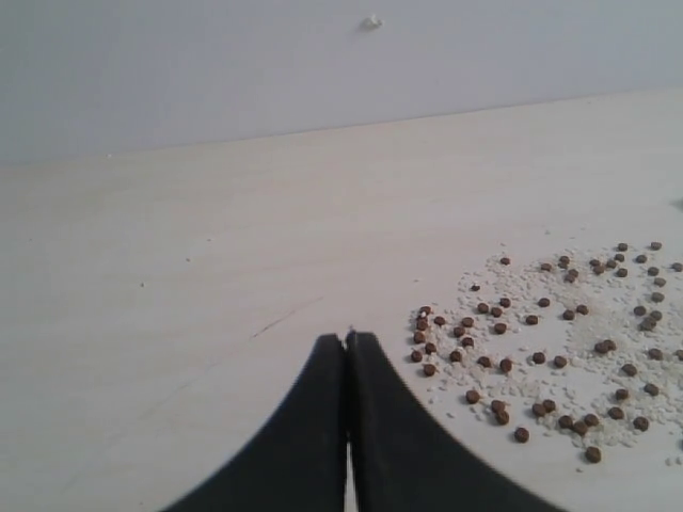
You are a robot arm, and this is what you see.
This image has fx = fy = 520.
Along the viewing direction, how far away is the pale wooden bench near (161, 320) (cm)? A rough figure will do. approx. 40 centimeters
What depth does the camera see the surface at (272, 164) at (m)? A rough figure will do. approx. 0.61 meters
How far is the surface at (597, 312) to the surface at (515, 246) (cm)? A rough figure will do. approx. 9 centimeters
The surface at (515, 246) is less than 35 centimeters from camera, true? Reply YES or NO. NO
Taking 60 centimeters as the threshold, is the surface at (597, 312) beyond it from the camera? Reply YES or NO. NO
